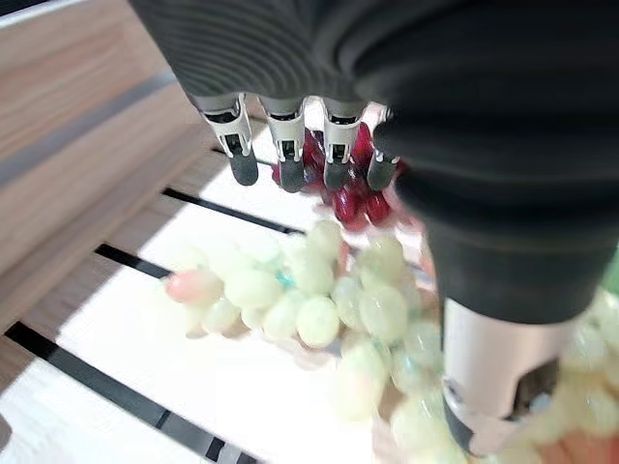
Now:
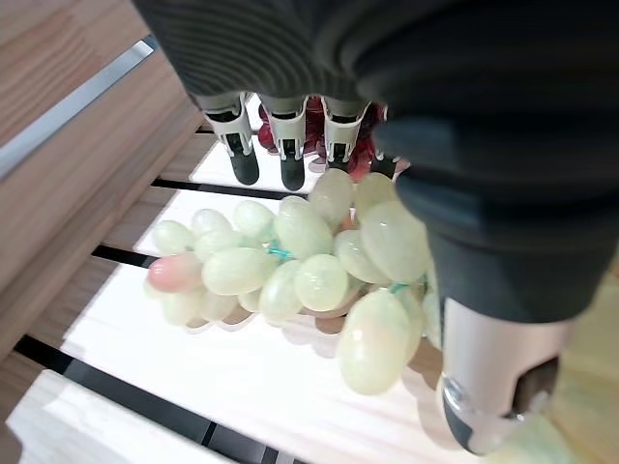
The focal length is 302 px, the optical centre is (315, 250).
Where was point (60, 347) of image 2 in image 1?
[54, 339]
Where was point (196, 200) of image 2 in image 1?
[203, 216]
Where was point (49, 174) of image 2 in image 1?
[71, 171]
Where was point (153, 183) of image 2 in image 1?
[162, 191]
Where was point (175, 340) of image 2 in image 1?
[174, 347]
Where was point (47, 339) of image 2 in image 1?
[42, 330]
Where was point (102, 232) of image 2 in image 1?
[108, 232]
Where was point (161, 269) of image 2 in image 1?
[178, 281]
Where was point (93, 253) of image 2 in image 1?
[96, 251]
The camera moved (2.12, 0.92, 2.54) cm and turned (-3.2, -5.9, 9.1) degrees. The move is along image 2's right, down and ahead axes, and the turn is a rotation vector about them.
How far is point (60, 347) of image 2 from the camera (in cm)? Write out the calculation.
Same point in image 1: (54, 339)
Lens distortion: small
Without the rotation = (54, 339) rotated by (3.2, 5.9, -9.1) degrees = (122, 349)
Shift in x = 122 - 60 = 62 px
Pixels from centre = 122 - 315 = -193 px
Depth = (focal length * move right - pixels from centre * move ahead) / shift = (302 * 2.12 - (-193) * 2.54) / 62 = (640.24 - (-490.22)) / 62 = 1130.46 / 62 = 18.2 cm
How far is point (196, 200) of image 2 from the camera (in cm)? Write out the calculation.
Same point in image 1: (203, 216)
Lens distortion: small
Without the rotation = (203, 216) rotated by (3.2, 5.9, -9.1) degrees = (231, 216)
Shift in x = 231 - 196 = 35 px
Pixels from centre = 231 - 315 = -84 px
Depth = (focal length * move right - pixels from centre * move ahead) / shift = (302 * 2.12 - (-84) * 2.54) / 35 = (640.24 - (-213.36)) / 35 = 853.6 / 35 = 24.4 cm
